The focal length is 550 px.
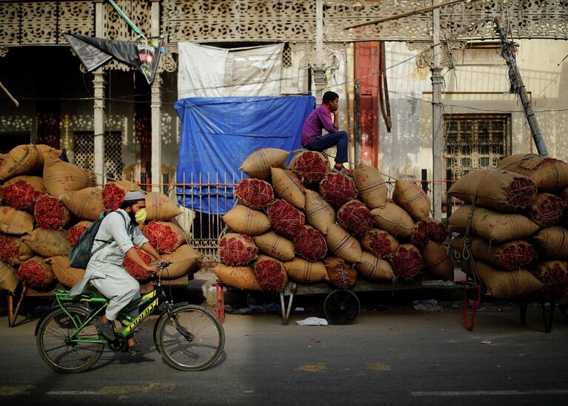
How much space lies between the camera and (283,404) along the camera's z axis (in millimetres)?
4207

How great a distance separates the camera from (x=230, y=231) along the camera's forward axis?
7.55 m

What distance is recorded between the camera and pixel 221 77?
39.4 ft

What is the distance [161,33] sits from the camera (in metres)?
11.8

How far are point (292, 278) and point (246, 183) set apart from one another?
137 centimetres

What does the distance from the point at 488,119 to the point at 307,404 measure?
1318 cm

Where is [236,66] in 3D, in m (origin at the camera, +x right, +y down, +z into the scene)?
(-1.04, -2.98, 12.06)

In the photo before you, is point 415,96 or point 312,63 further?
point 415,96

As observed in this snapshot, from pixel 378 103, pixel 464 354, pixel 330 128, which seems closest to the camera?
pixel 464 354

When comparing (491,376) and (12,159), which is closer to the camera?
(491,376)

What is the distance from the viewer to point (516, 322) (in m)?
7.39

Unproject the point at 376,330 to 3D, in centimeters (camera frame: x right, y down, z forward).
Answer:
(118, 162, 703)

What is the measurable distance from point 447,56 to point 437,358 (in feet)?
24.6

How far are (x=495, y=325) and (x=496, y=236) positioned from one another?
55.0 inches

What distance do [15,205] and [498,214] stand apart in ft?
20.2

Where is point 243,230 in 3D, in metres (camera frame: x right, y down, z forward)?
(-0.53, 0.35, 7.14)

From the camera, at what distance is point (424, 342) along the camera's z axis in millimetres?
6266

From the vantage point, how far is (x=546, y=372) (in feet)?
16.5

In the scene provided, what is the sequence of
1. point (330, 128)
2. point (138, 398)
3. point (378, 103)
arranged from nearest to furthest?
point (138, 398) < point (330, 128) < point (378, 103)

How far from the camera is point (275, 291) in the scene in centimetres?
713

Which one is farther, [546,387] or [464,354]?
[464,354]

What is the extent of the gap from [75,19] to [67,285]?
7.02 metres

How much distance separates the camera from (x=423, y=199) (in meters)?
7.48
